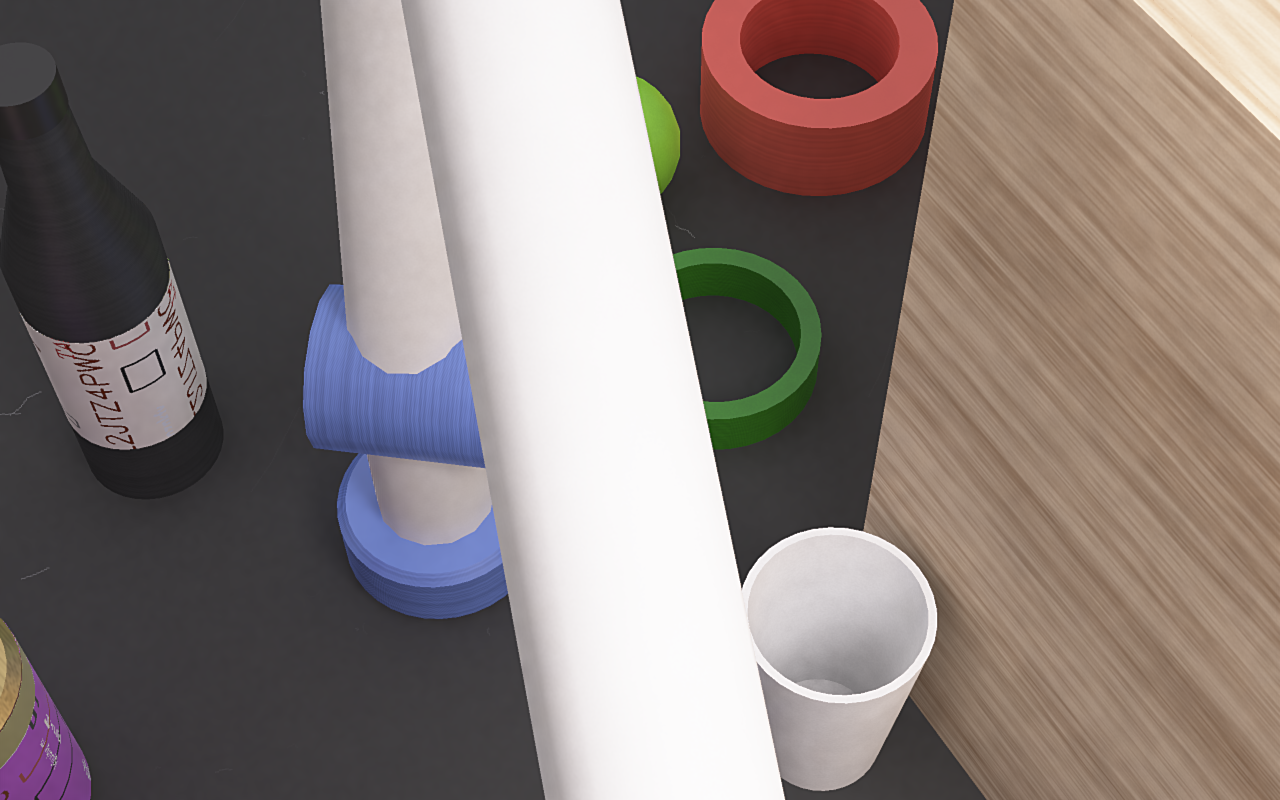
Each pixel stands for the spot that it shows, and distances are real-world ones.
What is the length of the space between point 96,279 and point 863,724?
1.069ft

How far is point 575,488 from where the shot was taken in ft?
1.283

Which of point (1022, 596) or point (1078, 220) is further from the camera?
point (1022, 596)

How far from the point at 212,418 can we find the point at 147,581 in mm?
75

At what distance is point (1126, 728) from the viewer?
2.053 feet

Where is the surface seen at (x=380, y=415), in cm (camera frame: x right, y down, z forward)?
(-9.4, 0.6, 70.6)

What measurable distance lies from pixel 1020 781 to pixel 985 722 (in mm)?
25

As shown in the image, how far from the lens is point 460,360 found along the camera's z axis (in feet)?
2.301

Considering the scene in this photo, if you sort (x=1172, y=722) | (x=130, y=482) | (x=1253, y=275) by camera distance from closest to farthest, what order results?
(x=1253, y=275), (x=1172, y=722), (x=130, y=482)

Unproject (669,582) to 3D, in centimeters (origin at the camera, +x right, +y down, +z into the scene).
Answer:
(0.6, 3.6, 38.7)

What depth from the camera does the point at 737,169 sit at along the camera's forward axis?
945 mm

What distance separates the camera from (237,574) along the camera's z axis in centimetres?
82.3

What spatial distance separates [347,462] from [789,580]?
0.225 metres

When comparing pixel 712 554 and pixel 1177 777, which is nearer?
pixel 712 554

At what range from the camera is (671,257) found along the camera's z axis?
1.383ft

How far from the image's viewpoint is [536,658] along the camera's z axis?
0.394m

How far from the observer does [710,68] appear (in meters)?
0.919
